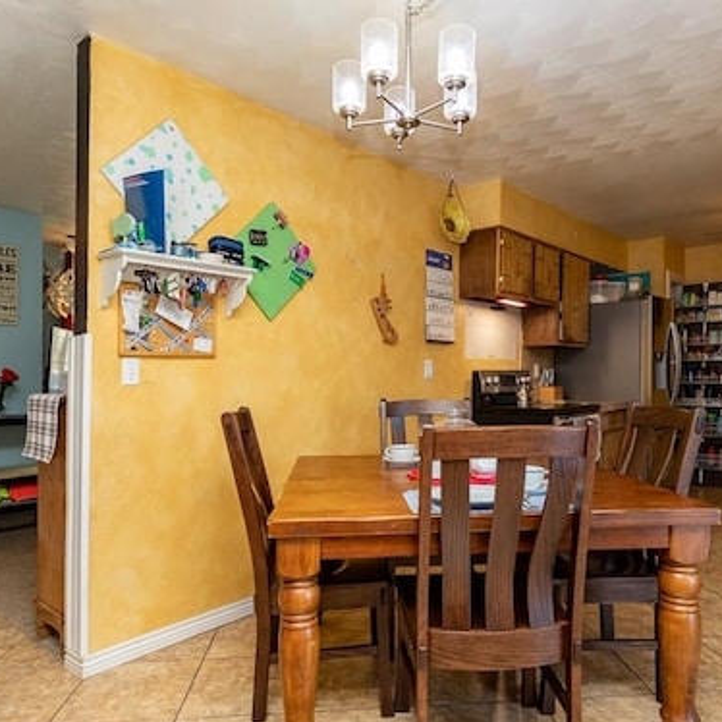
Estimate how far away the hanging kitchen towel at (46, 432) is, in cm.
249.8
